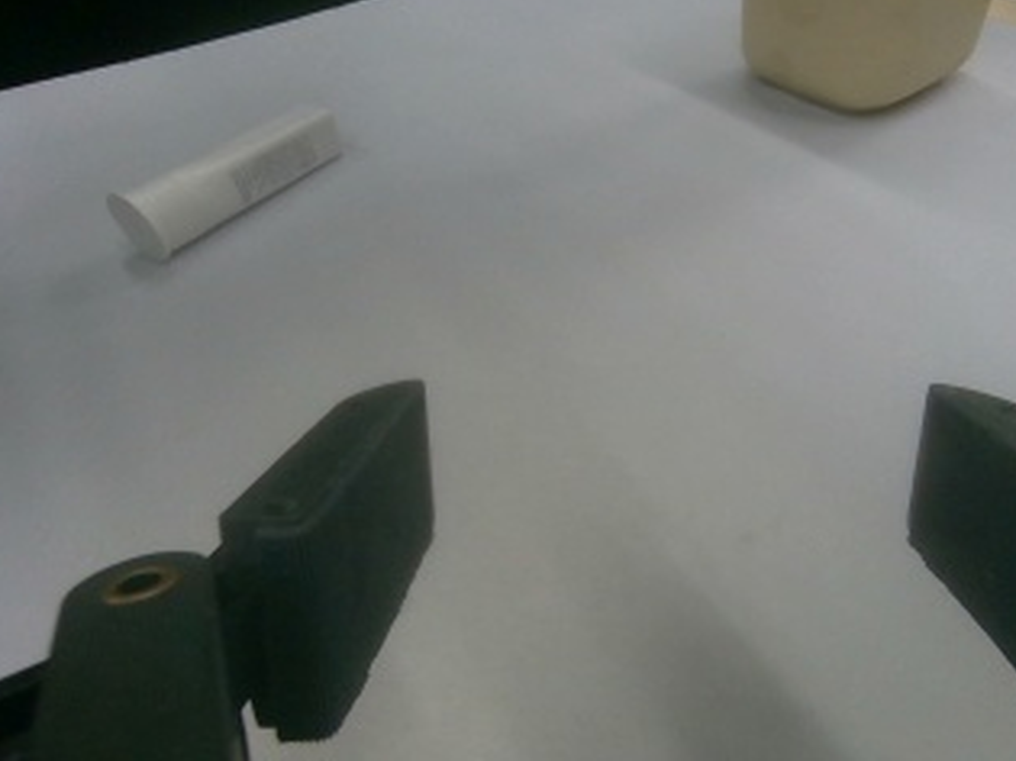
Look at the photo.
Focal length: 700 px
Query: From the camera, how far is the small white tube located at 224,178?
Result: 26.2 centimeters
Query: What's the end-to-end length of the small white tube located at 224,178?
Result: 8.9 centimeters
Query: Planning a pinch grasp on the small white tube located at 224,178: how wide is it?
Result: 2.3 centimeters
